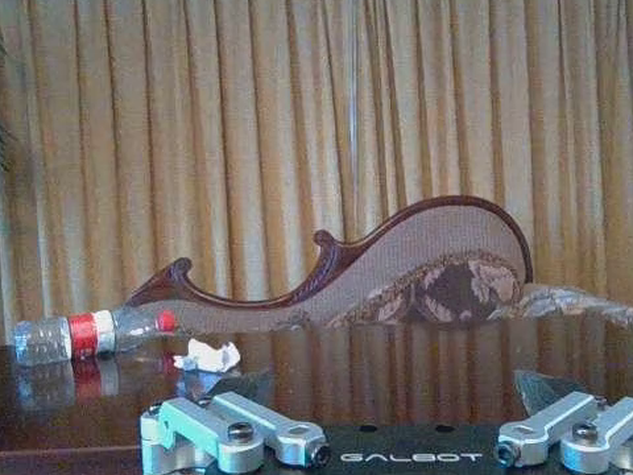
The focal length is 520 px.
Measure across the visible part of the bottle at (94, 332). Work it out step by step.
Actual size ≈ 5.8 cm
Edge pixels: (92, 314), (98, 354)
Apparent size = √((98 - 92)² + (354 - 314)²) = 40 px
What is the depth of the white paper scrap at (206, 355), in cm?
62.2
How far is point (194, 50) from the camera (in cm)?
248.8
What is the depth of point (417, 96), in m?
2.552
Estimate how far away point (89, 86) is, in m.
2.485
